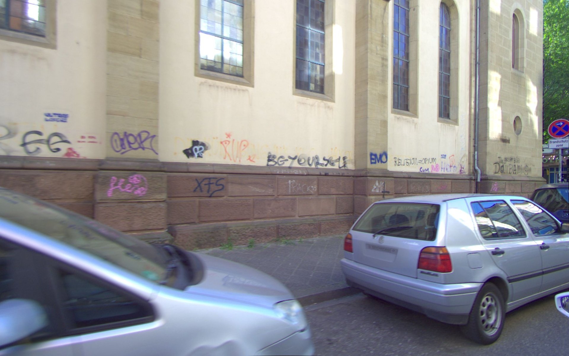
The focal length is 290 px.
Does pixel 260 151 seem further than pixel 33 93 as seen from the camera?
Yes

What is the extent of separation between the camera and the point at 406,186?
933cm

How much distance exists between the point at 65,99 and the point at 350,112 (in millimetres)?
6496

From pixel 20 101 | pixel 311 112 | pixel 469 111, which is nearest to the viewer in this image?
pixel 20 101

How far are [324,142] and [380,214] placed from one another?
4.50m

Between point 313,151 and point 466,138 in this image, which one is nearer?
point 313,151

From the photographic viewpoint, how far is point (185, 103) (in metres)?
5.94

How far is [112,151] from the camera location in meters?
4.87

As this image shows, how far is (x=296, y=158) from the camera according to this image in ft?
24.1

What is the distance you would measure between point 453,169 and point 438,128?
1690mm

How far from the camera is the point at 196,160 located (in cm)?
606

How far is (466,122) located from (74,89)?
12374 millimetres

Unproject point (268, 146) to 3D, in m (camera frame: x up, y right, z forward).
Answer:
(0.76, -0.42, 6.91)

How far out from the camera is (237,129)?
6.52 metres

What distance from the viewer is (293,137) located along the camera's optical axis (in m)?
7.30

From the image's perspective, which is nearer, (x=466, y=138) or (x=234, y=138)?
(x=234, y=138)

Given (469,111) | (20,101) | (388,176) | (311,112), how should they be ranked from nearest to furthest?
(20,101), (311,112), (388,176), (469,111)

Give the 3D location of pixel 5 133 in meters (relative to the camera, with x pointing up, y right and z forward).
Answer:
(0.70, -4.39, 4.56)

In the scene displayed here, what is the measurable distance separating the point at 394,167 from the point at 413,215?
6.52m

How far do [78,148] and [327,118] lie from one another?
5567 millimetres

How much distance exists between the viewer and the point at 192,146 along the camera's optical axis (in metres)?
6.02

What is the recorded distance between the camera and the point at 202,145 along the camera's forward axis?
6.14 meters

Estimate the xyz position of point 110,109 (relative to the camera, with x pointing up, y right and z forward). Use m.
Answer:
(1.12, -2.92, 4.83)
